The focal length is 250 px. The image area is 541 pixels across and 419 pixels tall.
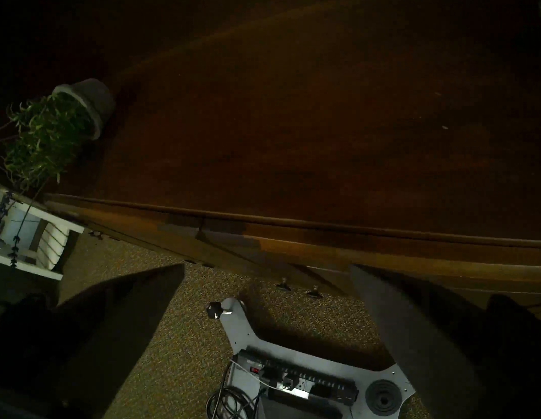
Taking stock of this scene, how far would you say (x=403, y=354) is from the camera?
2.98 inches

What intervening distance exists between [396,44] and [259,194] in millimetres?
183

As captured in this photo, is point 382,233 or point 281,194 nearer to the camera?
point 382,233

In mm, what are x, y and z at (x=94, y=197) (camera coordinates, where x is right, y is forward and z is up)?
(-232, 301, 15)

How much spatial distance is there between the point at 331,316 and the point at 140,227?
0.746m

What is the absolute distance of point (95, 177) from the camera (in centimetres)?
31.8

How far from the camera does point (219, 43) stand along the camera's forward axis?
0.321m

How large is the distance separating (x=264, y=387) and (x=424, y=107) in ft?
2.734

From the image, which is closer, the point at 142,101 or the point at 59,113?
the point at 59,113

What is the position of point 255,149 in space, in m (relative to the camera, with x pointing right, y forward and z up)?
(-0.014, 0.216, 0.053)

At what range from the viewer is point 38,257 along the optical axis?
1682 mm

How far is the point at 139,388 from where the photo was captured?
3.319 ft

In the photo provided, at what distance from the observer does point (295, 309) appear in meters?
0.883

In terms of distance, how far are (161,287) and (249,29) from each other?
346 mm

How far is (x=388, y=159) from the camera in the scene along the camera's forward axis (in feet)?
0.538

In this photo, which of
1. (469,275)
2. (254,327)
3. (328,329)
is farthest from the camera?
(254,327)

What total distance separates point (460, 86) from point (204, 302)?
110.0 centimetres

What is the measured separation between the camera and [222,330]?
0.967 m

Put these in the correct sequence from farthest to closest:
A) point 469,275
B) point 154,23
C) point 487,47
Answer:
1. point 154,23
2. point 487,47
3. point 469,275

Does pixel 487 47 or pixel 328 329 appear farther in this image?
pixel 328 329

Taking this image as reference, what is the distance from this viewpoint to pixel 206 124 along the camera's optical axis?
0.257 metres

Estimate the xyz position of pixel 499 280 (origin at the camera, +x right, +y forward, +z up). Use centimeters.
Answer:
(13.9, 12.8, -4.4)

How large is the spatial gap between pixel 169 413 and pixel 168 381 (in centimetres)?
13.8
